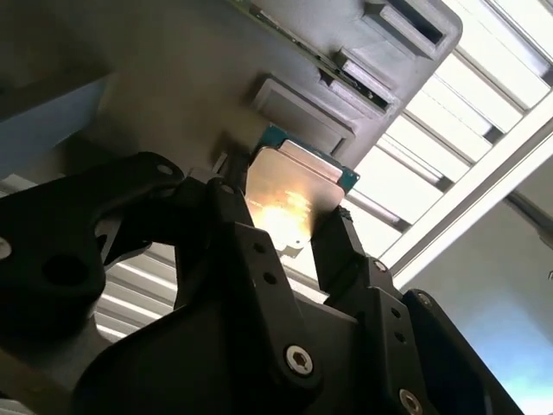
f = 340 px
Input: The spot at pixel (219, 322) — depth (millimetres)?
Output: Looks like 73 mm.
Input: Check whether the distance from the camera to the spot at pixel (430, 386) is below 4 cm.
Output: No
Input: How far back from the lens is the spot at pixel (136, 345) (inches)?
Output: Close to 2.4 in.
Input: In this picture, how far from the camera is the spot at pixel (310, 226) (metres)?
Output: Estimated at 0.150 m.
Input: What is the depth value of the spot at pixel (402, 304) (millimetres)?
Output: Its depth is about 98 mm.
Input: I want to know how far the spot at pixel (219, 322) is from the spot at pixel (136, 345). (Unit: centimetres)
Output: The distance is about 1.8 cm.
